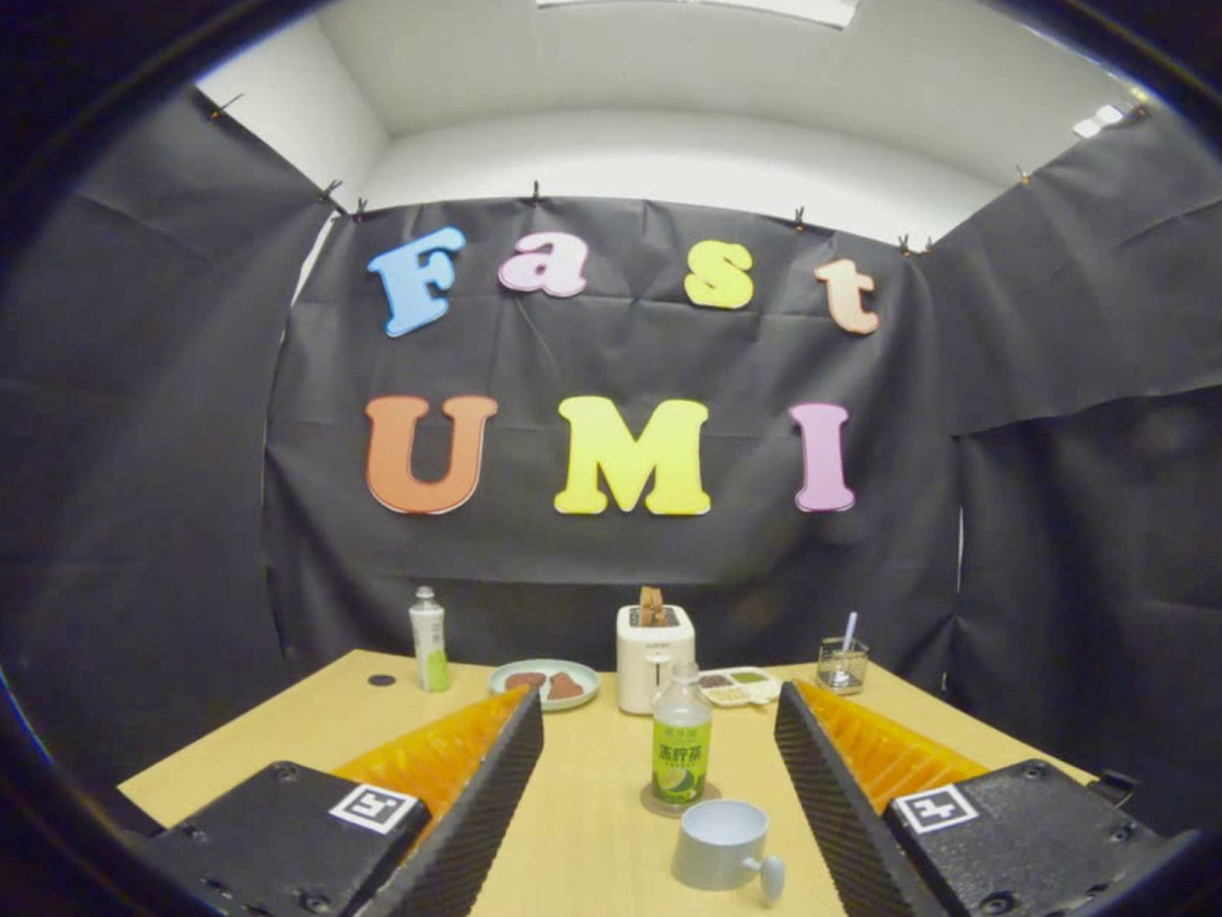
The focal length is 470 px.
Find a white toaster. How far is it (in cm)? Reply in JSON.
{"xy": [644, 639], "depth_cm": 67.6}
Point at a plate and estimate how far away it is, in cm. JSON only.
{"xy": [539, 666], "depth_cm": 83.1}
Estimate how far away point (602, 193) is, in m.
1.061
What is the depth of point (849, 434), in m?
1.091
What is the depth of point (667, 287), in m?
1.055
